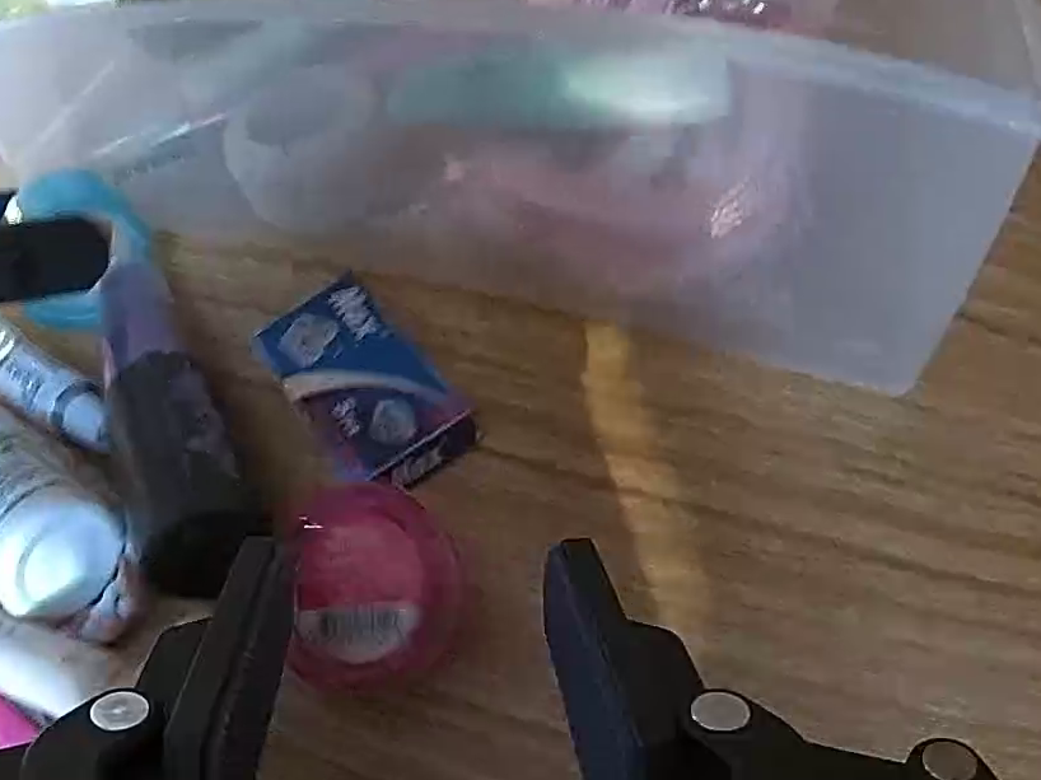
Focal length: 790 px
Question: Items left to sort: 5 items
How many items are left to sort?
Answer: 5 items

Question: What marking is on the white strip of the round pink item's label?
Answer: A black barcode

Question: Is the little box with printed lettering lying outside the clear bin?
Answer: Yes, the little printed box is lying outside the bin.

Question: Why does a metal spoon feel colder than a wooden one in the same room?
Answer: Metal conducts heat away from your hand faster than wood does.

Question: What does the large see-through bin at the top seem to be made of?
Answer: Translucent plastic

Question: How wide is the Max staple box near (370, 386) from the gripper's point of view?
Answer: 1 in wide.

